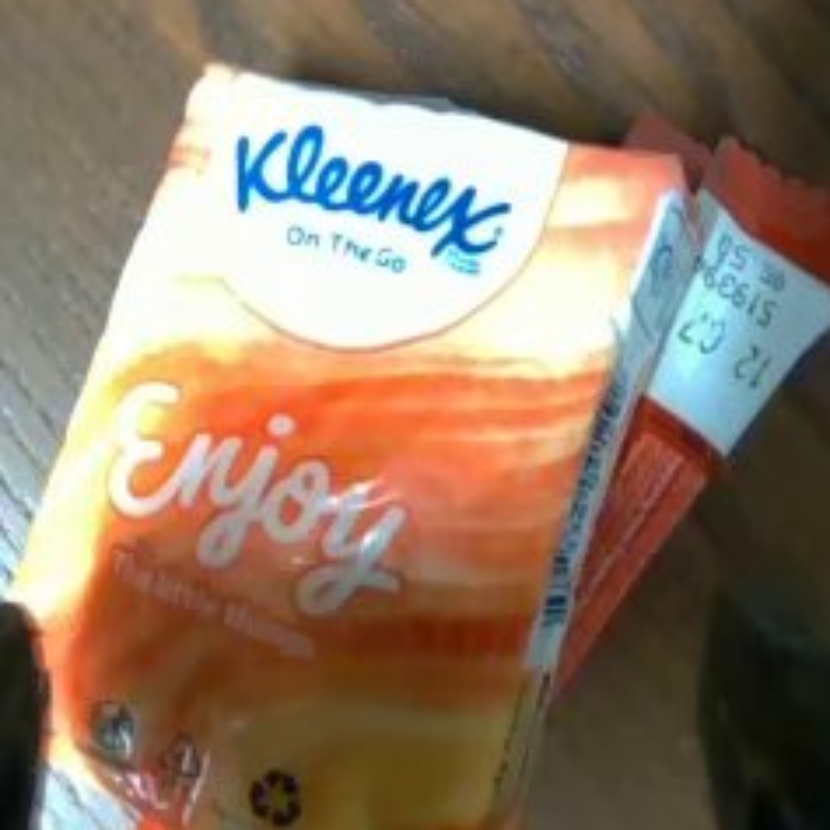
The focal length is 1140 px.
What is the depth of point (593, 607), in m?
0.132
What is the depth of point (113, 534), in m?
0.106
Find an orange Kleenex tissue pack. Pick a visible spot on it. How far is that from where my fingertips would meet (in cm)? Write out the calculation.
Where the fingertips would meet: at (351, 700), depth ≈ 9.5 cm
Orange Kleenex tissue pack: at (407, 271), depth ≈ 10.6 cm
Ahead = object depth - fingertip depth = 10.6 - 9.5 = 1.1 cm
Right of the fingertips ≈ 0.5 cm
Down from the fingertips ≈ -3.6 cm
Distance = sqrt(ahead^2 + right^2 + down^2) = sqrt(1.1^2 + 0.5^2 + (-3.6)^2) = 3.8 cm
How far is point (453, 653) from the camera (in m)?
0.097
